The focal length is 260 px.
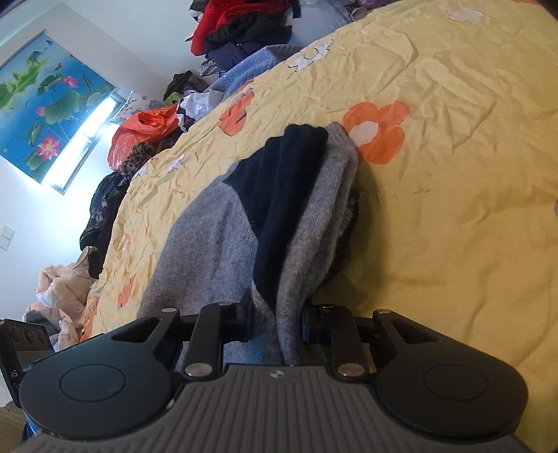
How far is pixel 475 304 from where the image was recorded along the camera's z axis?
100 millimetres

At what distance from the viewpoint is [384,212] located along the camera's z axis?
16.5 centimetres

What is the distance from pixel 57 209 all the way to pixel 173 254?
2183 millimetres

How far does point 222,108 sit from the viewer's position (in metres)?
0.579

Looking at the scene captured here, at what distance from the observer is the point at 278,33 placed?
4.053 ft

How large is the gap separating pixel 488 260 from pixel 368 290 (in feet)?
0.244

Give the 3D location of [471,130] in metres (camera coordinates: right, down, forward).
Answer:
(0.144, -0.076, 0.139)

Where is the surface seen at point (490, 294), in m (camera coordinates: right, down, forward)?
(0.109, 0.031, 0.095)

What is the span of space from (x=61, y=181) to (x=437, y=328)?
2.433 metres

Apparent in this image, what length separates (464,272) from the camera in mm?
111

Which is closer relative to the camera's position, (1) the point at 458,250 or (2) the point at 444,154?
(1) the point at 458,250

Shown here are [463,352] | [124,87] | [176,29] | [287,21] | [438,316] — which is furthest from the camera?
[124,87]

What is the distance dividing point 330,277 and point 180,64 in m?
2.934

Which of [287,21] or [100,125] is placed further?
[100,125]

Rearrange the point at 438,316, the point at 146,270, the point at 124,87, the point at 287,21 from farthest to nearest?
the point at 124,87 → the point at 287,21 → the point at 146,270 → the point at 438,316

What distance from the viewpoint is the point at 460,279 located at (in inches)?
4.38

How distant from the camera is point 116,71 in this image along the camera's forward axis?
1952mm

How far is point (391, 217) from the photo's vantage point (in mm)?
159

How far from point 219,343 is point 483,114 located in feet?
0.736

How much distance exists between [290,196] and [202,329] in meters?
0.082

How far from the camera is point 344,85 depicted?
281mm

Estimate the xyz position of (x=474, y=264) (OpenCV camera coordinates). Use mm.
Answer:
(107, 17, 108)

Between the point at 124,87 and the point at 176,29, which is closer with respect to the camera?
the point at 176,29
